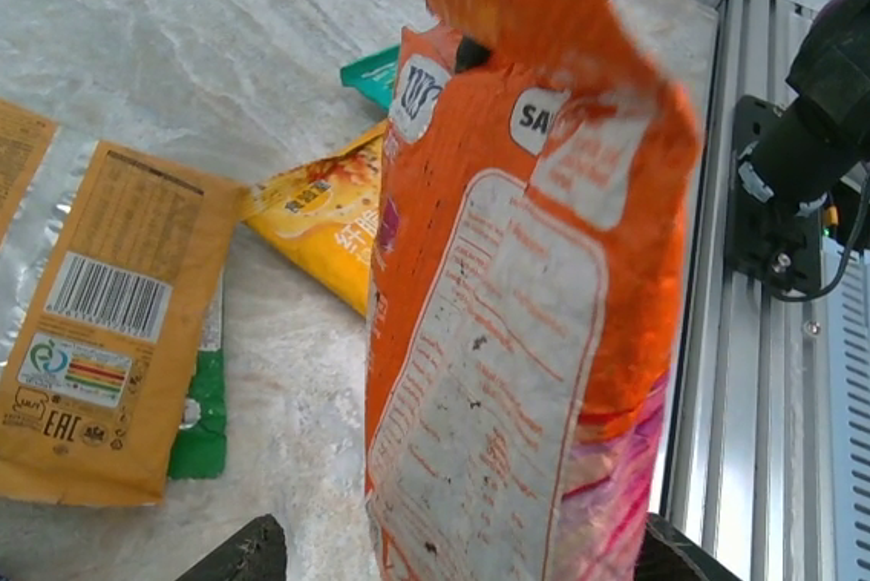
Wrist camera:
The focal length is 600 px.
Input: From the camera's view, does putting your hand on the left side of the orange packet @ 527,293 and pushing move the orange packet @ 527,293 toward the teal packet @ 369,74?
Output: No
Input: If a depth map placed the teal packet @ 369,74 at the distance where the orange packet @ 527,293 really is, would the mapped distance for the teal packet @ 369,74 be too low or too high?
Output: Too low
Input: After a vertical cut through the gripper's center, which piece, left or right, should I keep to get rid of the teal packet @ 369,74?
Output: Right
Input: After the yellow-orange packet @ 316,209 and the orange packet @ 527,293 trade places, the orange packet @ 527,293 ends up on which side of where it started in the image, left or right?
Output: Left
